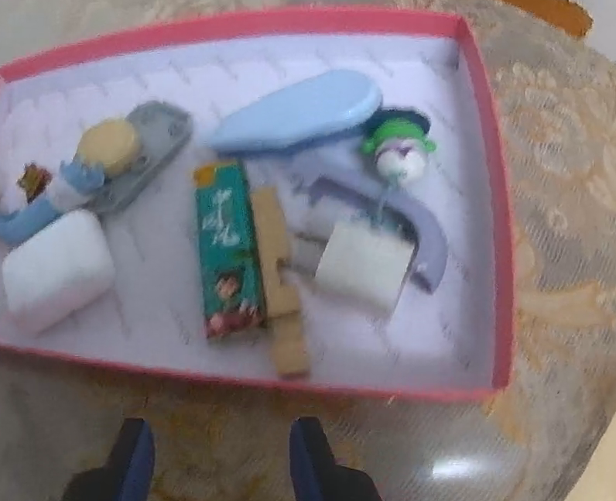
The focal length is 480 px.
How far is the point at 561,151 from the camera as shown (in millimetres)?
208

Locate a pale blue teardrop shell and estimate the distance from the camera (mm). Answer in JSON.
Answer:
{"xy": [298, 113], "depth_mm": 196}

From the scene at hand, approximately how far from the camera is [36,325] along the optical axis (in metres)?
0.177

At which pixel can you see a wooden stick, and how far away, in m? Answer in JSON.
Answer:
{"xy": [278, 285], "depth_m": 0.174}

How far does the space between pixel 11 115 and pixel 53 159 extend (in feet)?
0.228

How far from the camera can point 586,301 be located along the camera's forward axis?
17.5 cm

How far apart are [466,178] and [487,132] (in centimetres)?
2.4

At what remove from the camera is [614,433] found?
150mm

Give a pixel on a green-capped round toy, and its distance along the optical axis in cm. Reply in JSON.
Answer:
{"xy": [402, 149], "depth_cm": 17.6}

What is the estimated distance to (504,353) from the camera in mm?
140

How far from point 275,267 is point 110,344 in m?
0.076

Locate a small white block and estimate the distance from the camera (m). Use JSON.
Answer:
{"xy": [360, 256], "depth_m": 0.160}

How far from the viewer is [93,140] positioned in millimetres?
210

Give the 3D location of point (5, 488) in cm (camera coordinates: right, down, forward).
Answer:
(-13.0, 10.3, 15.8)

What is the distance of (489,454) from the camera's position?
0.501ft

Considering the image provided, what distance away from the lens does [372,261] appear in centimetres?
15.9

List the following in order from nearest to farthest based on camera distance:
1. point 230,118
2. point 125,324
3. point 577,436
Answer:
point 577,436 < point 125,324 < point 230,118

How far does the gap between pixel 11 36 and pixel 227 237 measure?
0.315 m

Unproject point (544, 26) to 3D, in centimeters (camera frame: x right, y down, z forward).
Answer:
(15.4, -14.3, 25.1)

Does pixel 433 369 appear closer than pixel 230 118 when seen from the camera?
Yes

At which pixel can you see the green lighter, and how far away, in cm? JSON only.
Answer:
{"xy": [227, 245], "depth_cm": 18.3}
